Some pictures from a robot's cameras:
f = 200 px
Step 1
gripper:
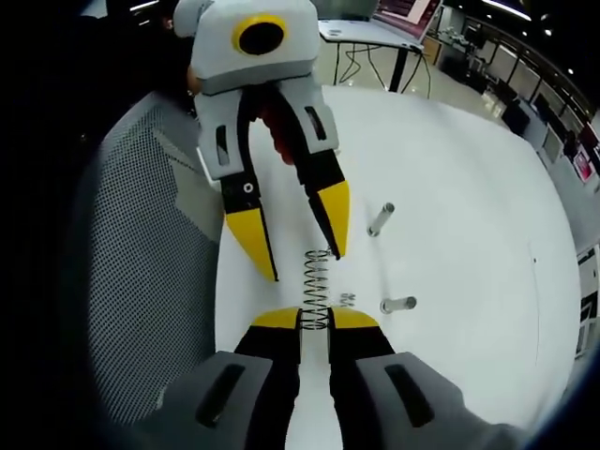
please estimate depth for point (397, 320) 18.5 cm.
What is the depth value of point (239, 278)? 21.3 cm.
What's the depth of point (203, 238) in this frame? 24.1 cm.
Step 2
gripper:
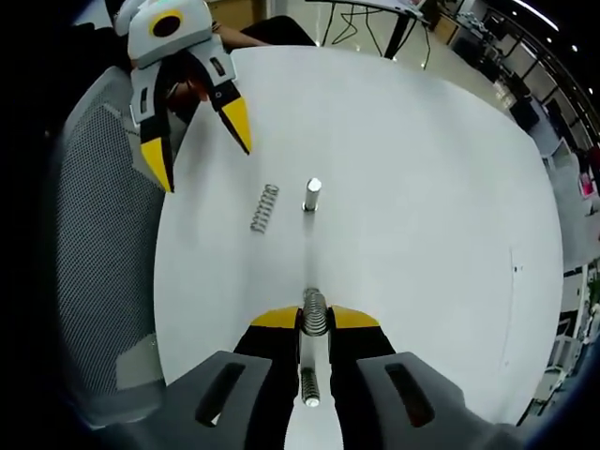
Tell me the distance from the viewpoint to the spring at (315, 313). 11.6 cm.
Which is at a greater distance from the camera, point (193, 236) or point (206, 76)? Point (193, 236).
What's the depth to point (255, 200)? 21.5 cm.
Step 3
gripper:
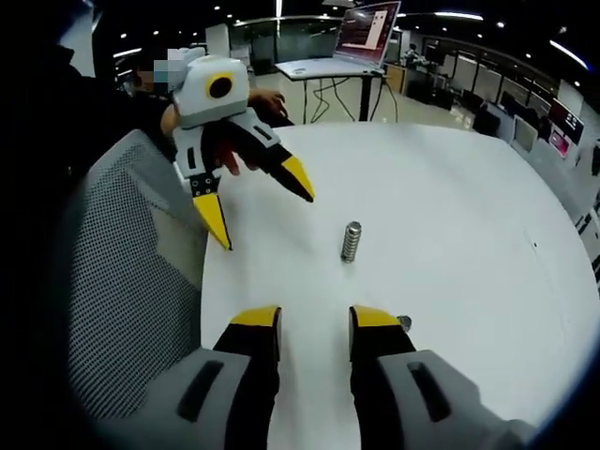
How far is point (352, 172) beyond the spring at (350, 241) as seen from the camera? 14.2 cm.
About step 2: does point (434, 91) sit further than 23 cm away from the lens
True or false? True.
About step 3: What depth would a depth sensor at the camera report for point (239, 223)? 26.9 cm.
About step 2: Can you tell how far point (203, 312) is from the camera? 17.9 cm.
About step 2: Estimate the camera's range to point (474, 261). 20.9 cm.
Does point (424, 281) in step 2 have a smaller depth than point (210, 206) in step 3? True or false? False.
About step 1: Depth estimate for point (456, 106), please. 170.8 cm.
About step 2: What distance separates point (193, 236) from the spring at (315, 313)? 16.5 cm.
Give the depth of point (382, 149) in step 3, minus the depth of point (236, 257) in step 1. 16.3 cm.
